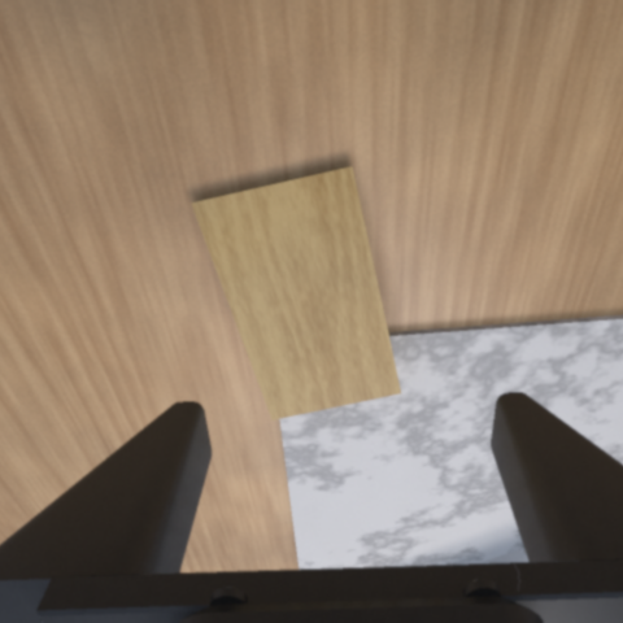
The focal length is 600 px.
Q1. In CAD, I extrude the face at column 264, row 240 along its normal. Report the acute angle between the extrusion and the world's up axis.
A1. about 13°

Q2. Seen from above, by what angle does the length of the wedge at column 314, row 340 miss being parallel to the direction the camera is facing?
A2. about 10°

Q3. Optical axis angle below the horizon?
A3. about 47°

